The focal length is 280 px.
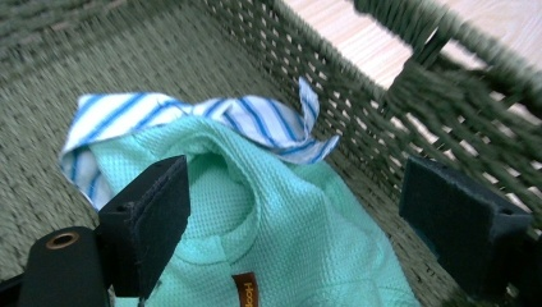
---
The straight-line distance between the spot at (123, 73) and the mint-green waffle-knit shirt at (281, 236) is 17 cm.
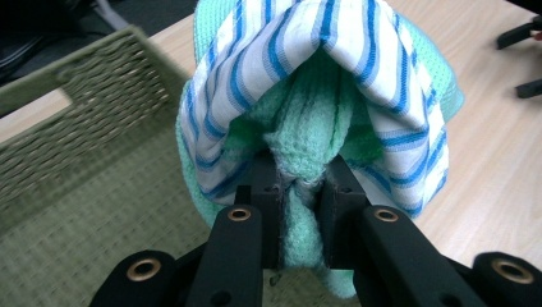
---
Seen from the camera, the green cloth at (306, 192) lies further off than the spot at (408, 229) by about 3 cm.
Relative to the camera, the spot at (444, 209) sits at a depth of 30 cm.
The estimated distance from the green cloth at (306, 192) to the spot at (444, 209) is 28 cm.
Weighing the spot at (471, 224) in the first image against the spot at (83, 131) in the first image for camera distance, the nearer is the spot at (471, 224) in the first image.
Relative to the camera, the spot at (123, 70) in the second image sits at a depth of 29 cm.
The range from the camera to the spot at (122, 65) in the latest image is 28 cm.
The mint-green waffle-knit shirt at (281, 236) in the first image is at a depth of 15 cm.
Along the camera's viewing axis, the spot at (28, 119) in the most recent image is 35 cm out.
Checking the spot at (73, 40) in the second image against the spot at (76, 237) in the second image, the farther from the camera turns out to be the spot at (73, 40) in the second image.
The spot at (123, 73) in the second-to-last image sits 21 cm from the camera.
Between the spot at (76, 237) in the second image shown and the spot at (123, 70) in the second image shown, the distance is 18 cm.
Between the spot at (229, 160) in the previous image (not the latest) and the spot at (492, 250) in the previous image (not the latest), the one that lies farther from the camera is the spot at (229, 160) in the previous image (not the latest).
